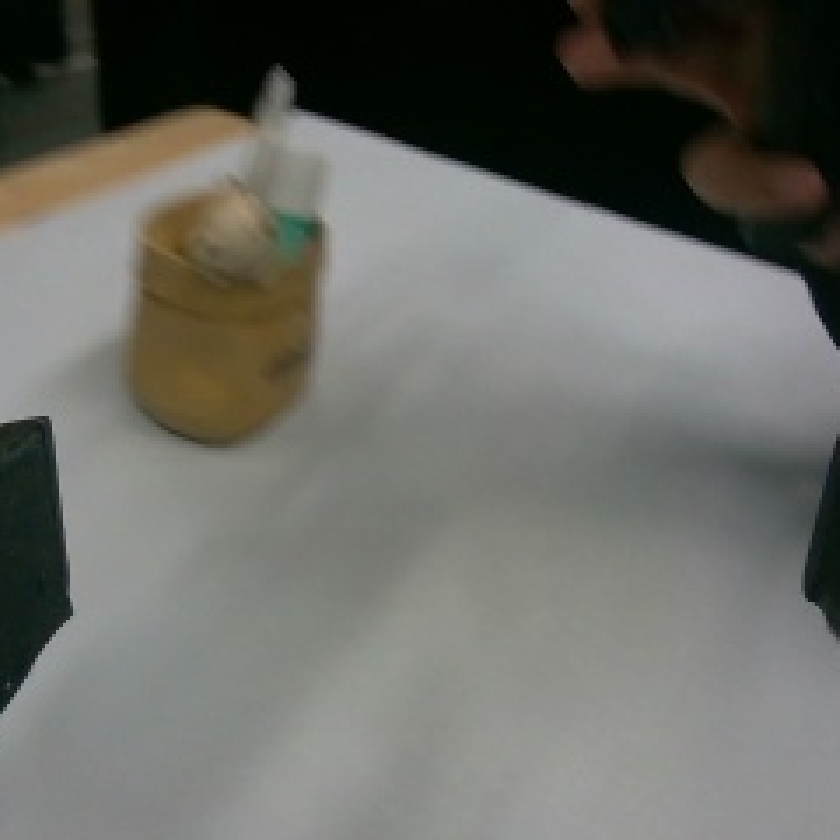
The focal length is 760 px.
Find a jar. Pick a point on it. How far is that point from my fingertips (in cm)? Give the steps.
Where the fingertips would meet: pixel (428, 471), depth ≈ 11.4 cm
Jar: pixel (222, 323), depth ≈ 27.9 cm
Forward = object depth - fingertip depth = 27.9 - 11.4 = 16.5 cm
Right of the fingertips ≈ -6.1 cm
Down from the fingertips ≈ -4.3 cm
Straight-line distance = √(forward² + right² + down²) = √(16.5² + (-6.1)² + (-4.3)²) = 18.1 cm
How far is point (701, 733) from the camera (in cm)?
24.0
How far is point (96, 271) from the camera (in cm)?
40.6
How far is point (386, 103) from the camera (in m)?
1.033
